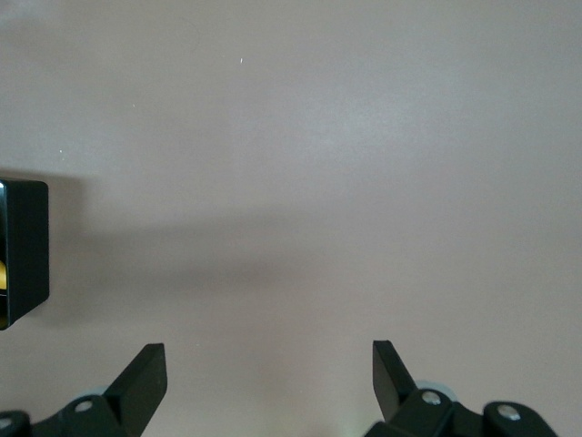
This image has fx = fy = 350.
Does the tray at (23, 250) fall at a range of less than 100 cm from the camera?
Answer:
Yes
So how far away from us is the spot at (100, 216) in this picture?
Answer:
63.3 cm
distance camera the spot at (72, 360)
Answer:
67.7 cm
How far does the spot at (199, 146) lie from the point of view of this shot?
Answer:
60.8 cm
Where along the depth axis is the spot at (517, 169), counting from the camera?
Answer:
59.7 cm
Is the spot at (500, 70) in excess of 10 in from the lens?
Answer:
Yes
